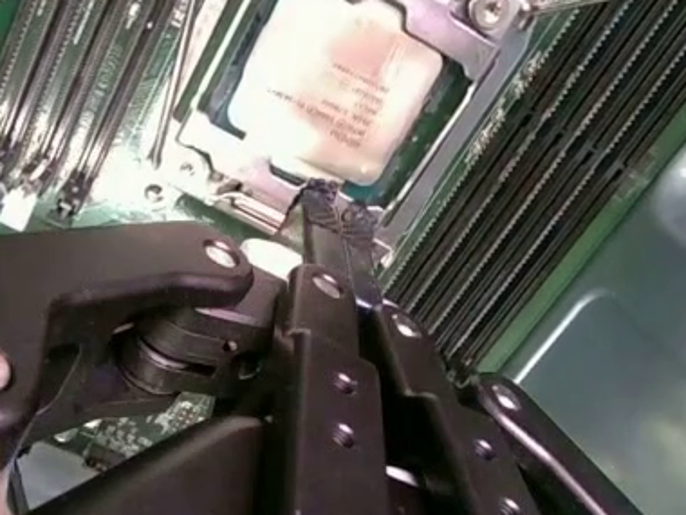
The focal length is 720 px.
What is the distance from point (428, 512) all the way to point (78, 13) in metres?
0.14

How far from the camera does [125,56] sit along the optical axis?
17.5 centimetres

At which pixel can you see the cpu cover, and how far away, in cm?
(479, 22), 17.9 cm

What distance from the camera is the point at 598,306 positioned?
0.21 m

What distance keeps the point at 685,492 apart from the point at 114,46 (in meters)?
0.16

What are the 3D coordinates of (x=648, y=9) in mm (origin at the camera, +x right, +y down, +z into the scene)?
(74, -60, 185)

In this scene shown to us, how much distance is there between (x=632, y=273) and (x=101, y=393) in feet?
0.49

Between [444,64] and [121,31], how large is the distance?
3.14 inches

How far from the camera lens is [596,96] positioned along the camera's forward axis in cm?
19.3

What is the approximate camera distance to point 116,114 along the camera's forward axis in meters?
0.18

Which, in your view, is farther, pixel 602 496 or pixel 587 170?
pixel 587 170

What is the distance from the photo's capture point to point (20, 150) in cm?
17.8

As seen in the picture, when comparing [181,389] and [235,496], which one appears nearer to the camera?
[235,496]

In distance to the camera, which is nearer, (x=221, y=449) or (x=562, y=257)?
(x=221, y=449)

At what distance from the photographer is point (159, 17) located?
172 mm

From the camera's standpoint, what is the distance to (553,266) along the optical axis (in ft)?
0.70

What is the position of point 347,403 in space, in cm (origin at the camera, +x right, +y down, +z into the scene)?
(0.0, 1.8, 8.9)

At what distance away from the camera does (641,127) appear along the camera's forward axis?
0.645ft
